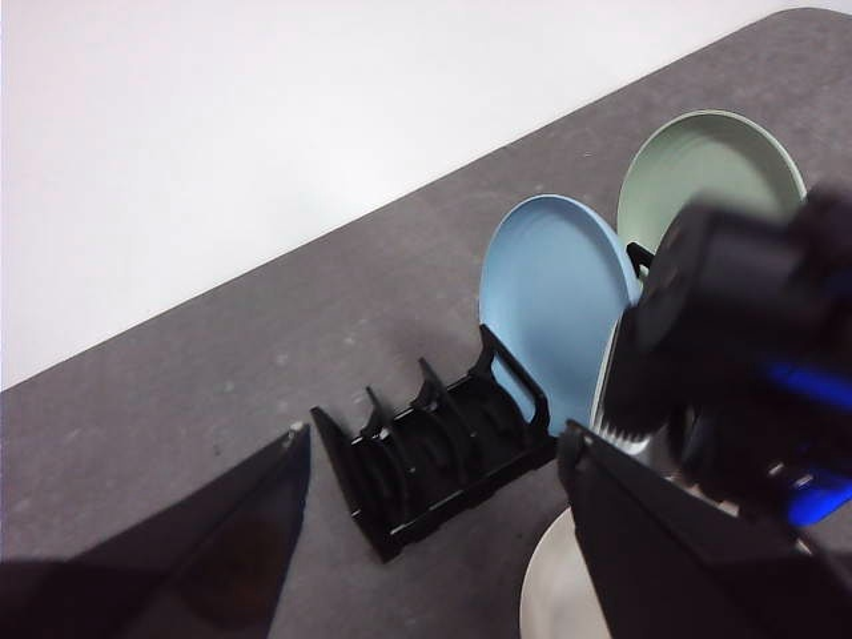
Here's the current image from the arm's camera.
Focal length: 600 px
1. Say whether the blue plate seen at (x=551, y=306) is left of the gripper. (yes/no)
No.
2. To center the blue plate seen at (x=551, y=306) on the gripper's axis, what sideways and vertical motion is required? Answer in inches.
Right: 4.0 inches and down: 4.1 inches.
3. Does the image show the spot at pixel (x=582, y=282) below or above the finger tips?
Above.
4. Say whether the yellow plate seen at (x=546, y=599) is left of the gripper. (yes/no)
No.
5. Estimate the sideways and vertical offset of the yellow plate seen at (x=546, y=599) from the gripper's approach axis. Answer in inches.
Right: 3.1 inches and down: 10.7 inches.
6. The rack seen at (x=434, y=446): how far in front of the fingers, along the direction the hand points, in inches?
14.1 inches.
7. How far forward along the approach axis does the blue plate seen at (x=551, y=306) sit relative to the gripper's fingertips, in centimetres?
39.0 centimetres.
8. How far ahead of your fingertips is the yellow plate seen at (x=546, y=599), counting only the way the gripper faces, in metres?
0.227 metres.
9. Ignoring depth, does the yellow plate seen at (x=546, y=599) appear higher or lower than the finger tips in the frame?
Lower.
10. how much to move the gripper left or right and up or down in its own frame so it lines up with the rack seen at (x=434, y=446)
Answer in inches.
Left: 0.1 inches and down: 9.0 inches.
